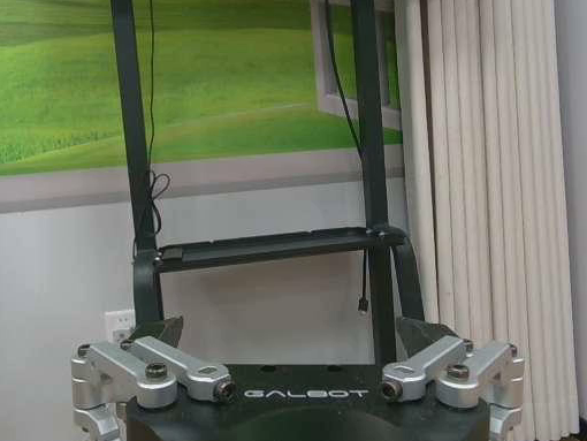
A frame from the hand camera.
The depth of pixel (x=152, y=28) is 101.2 cm.
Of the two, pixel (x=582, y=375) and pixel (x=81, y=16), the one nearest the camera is pixel (x=81, y=16).
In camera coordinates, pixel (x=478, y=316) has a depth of 106.5 cm.
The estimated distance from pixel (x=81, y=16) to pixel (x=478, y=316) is 113.5 cm.
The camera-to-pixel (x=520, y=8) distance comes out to 102.6 cm.
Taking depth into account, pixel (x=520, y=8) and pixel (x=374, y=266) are 66.2 cm apart.
